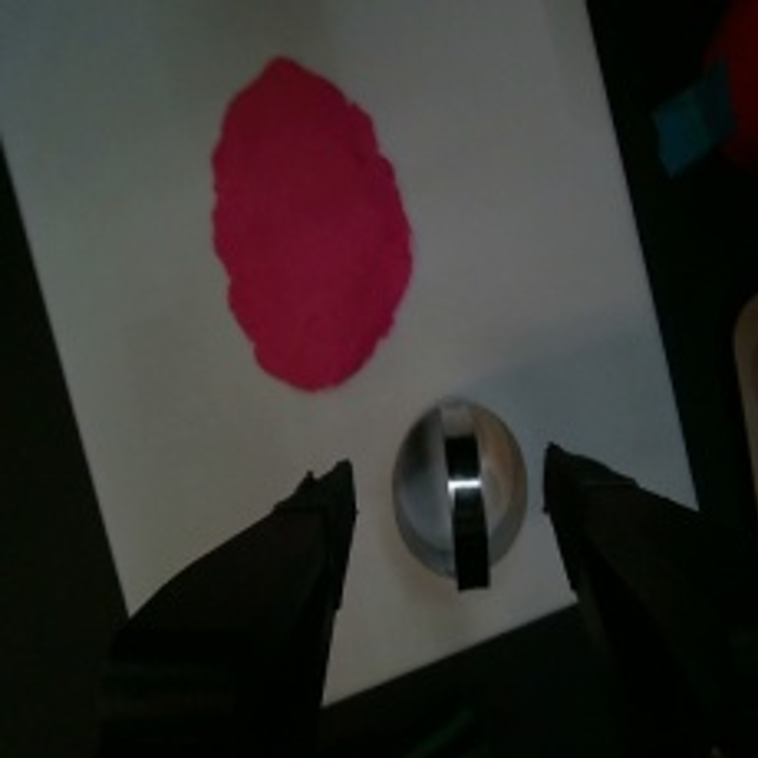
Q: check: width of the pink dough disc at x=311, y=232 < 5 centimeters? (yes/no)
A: no
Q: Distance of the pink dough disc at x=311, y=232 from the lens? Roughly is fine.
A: 24 centimeters
